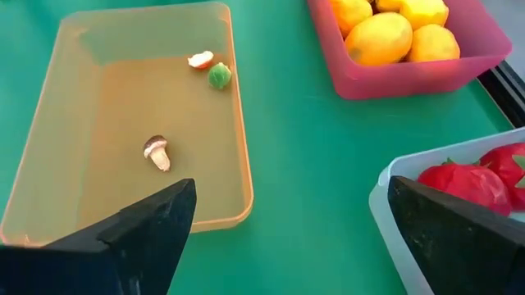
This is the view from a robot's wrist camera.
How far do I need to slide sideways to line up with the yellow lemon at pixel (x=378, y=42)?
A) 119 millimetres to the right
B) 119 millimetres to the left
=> A) 119 millimetres to the right
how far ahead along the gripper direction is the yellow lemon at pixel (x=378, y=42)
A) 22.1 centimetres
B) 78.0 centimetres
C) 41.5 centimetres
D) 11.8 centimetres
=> A) 22.1 centimetres
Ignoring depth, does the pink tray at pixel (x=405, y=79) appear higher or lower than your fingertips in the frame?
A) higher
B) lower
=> A) higher
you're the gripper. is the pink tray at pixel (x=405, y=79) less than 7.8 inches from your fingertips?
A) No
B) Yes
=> A) No
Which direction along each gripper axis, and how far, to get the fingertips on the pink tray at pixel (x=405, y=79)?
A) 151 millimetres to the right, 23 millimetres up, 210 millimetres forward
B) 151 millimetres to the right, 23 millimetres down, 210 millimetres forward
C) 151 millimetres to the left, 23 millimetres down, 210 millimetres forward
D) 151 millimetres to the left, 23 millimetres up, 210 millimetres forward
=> A) 151 millimetres to the right, 23 millimetres up, 210 millimetres forward
